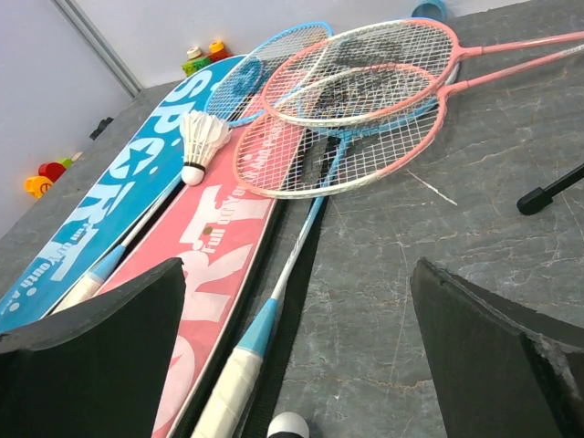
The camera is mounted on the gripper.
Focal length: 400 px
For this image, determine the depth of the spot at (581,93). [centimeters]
Close to 34.1 centimeters.
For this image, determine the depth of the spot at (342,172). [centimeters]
Close to 38.9 centimeters.
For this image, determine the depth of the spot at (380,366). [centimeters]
Close to 26.5 centimeters.
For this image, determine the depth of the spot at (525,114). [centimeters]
Close to 35.5 centimeters.
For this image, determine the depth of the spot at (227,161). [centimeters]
Close to 49.1 centimeters.
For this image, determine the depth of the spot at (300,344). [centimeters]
Close to 30.3 centimeters.
